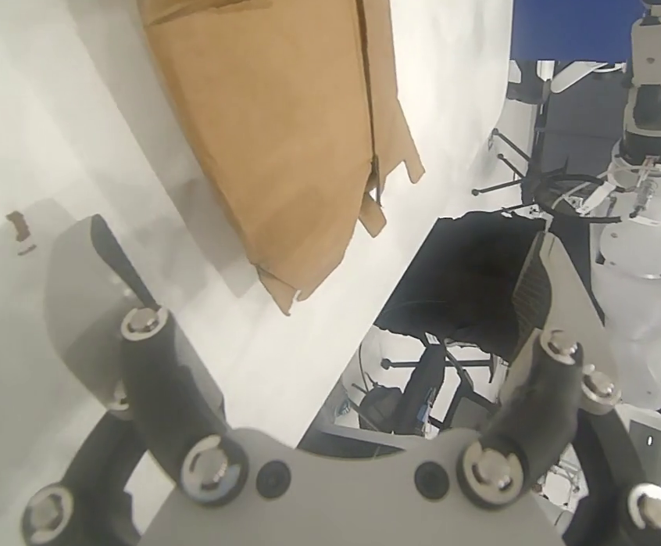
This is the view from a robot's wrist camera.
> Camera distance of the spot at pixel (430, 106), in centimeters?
Around 28.3 centimeters.
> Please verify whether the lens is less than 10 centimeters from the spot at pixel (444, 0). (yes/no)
No.
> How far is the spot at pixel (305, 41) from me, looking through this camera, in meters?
Around 0.115 meters.
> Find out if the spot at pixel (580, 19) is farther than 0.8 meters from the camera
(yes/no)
No.
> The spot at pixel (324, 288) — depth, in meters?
Around 0.234 meters.
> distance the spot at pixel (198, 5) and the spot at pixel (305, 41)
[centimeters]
Around 3.6 centimeters.
